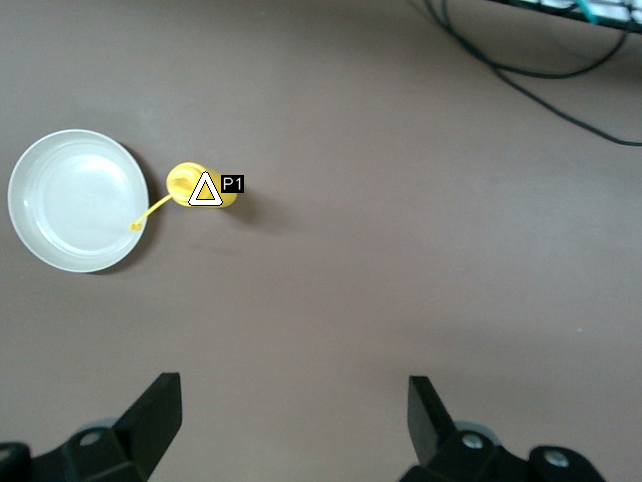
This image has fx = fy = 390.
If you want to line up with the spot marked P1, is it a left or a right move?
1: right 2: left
2
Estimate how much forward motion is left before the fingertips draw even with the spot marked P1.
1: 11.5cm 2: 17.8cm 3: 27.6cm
3
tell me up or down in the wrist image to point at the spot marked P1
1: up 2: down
1
